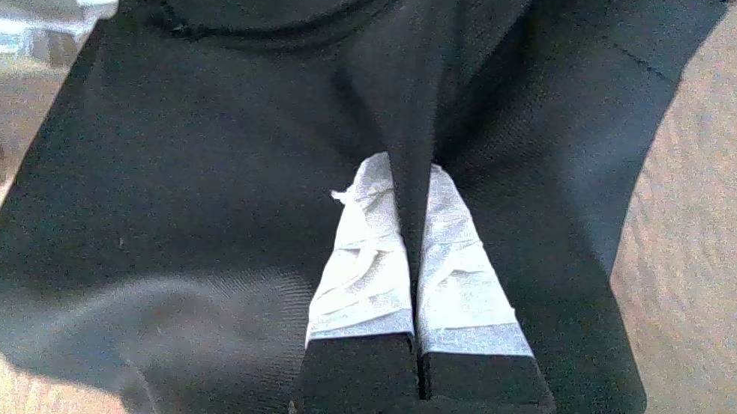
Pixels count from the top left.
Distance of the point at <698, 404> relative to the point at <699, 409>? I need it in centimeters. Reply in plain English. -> Roughly 0.7 cm.
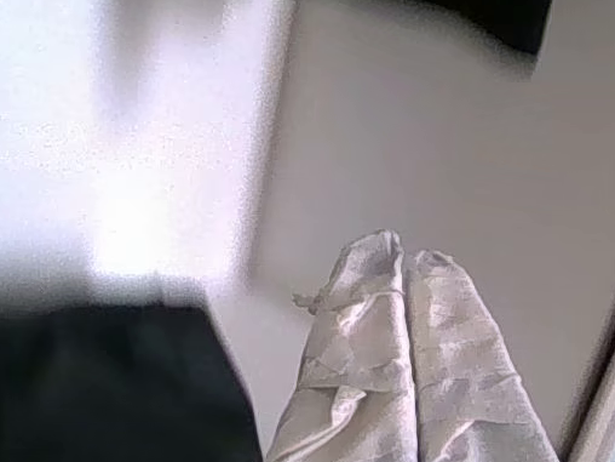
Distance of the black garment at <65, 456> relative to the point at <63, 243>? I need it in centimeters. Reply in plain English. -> Roughly 32.2 cm.
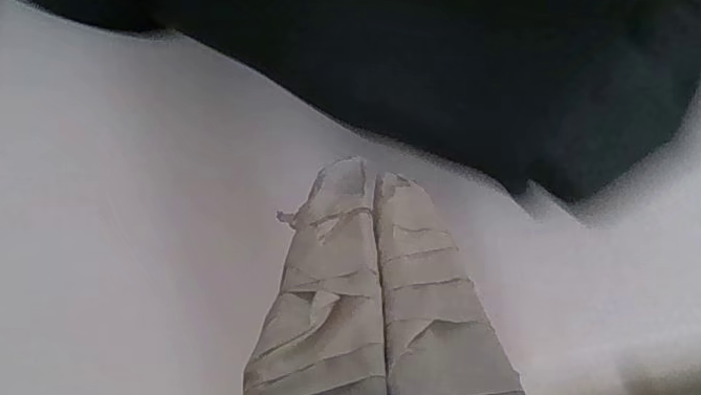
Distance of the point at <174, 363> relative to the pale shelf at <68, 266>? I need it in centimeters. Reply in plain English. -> Roughly 5.7 cm.
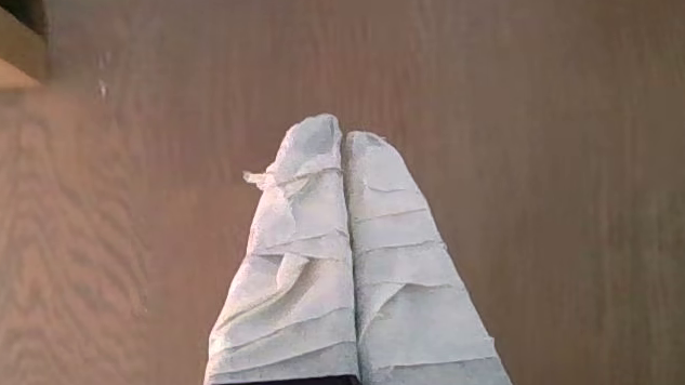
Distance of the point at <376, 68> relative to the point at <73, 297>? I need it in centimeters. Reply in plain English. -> Roughly 33.0 cm.
